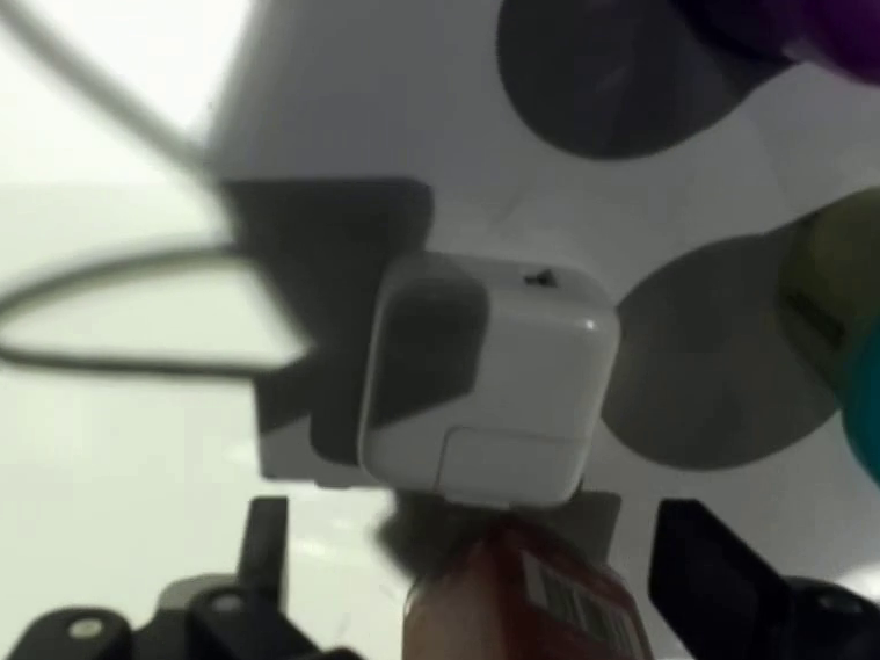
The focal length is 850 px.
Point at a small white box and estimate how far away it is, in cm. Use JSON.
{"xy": [488, 370], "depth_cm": 15.8}
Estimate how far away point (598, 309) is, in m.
0.156
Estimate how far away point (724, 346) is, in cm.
18.1
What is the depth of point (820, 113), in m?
0.159
